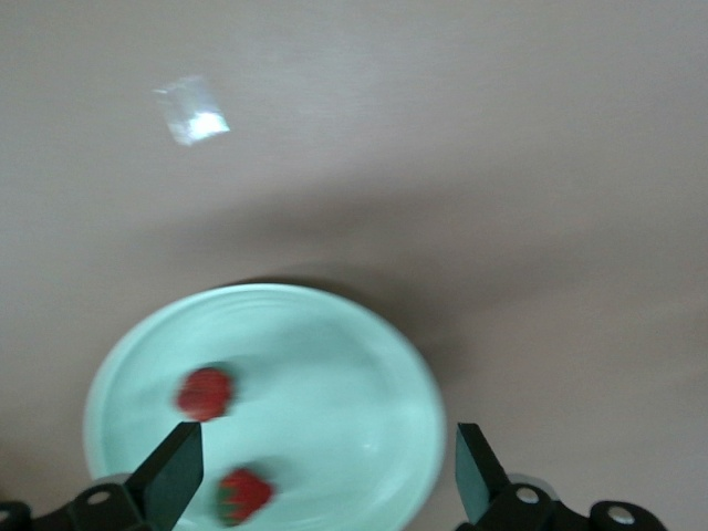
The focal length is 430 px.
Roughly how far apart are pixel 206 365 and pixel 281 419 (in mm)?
57

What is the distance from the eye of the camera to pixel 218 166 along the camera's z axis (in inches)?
8.97

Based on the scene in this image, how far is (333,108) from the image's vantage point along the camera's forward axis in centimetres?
22.4

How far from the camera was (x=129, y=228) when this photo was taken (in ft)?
0.765

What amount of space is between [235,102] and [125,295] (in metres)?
0.125

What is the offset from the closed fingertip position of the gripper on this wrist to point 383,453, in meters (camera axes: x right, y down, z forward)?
(0.027, 0.053, 0.106)

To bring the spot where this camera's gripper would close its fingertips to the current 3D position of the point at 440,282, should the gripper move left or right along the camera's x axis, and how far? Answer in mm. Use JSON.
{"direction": "right", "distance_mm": 59}

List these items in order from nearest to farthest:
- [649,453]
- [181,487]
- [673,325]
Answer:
[181,487], [673,325], [649,453]

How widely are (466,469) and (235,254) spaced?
0.540 ft

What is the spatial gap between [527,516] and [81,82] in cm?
26.0

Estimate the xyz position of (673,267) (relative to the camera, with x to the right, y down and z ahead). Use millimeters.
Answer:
(193, -2, 259)

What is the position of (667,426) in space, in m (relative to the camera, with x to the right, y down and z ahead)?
(0.211, 0.106, 0.289)

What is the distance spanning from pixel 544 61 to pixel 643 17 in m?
0.055

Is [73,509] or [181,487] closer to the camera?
[73,509]

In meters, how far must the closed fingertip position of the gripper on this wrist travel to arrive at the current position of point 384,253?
0.112

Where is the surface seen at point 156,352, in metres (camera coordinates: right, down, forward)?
(-0.113, 0.046, 0.241)

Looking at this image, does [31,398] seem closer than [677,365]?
Yes

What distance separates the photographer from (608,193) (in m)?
0.245

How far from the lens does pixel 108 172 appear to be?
22.5 cm

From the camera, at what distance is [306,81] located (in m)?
0.220

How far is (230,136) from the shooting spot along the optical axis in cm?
22.4

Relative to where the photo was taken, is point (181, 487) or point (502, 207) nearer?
point (181, 487)

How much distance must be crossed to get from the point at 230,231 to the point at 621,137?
0.224 m

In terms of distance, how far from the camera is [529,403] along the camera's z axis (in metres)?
0.277

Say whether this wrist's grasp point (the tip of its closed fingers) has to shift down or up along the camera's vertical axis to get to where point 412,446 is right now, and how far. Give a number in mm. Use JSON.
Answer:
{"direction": "down", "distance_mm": 46}

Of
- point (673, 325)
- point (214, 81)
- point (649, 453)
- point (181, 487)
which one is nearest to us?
point (181, 487)

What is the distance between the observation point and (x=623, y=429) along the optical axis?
0.943 ft
